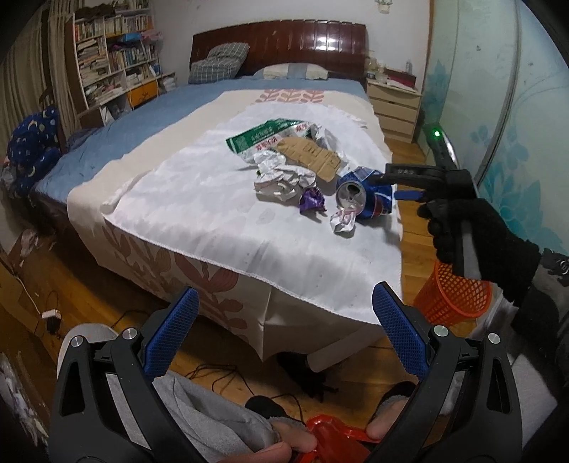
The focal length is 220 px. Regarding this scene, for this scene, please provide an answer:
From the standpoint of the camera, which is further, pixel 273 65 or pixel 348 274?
pixel 273 65

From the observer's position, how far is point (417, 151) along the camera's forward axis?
1641 mm

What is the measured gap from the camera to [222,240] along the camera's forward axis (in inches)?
11.15

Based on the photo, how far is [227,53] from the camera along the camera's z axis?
1.54 metres

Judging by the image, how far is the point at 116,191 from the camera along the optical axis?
36.3cm

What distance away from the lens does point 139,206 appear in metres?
0.34

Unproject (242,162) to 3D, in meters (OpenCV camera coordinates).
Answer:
(-0.100, -0.153, 0.482)

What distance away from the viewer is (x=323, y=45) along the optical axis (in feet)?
4.83

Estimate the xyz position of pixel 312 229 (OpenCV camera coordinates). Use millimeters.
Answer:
(36, 0, 297)

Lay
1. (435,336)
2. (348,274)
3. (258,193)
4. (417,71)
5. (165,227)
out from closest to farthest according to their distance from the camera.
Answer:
(435,336), (348,274), (165,227), (258,193), (417,71)

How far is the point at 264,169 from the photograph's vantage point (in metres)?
0.37

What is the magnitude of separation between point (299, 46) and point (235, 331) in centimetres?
223.7

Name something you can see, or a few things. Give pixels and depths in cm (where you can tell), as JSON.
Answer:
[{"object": "white cloth", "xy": [198, 199], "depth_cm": 34.5}, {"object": "purple wrapper", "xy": [311, 201], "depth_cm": 30.5}, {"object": "green-and-white wrapper", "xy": [255, 137], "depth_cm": 42.1}, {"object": "glove", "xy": [495, 237]}, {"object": "crushed Pepsi can", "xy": [366, 194], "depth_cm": 30.2}, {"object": "small paper ball", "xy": [342, 223], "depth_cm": 29.6}]

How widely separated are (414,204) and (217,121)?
1.15m

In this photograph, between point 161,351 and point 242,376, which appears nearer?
point 161,351

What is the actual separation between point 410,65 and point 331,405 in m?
2.60

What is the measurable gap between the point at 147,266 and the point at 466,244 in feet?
1.71

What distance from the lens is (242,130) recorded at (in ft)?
2.15
